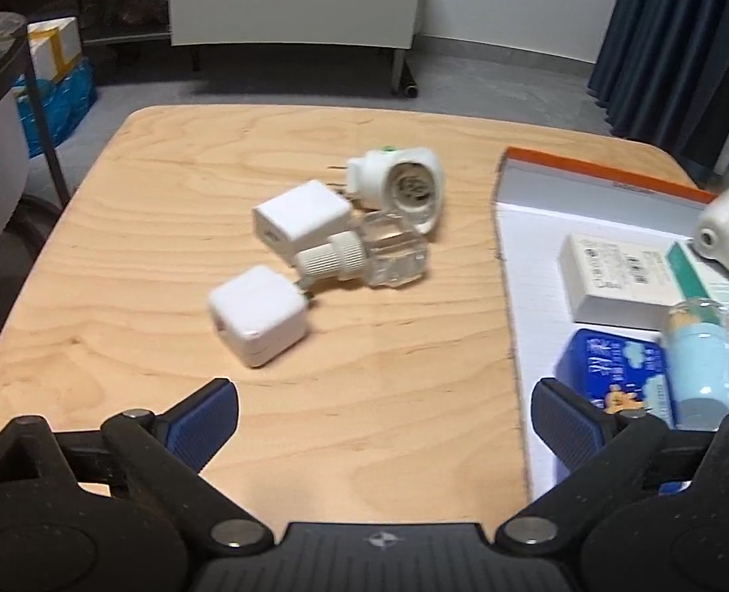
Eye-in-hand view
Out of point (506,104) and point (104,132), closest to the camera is point (104,132).
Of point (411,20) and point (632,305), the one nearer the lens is point (632,305).
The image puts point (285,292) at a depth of 25.0 cm.
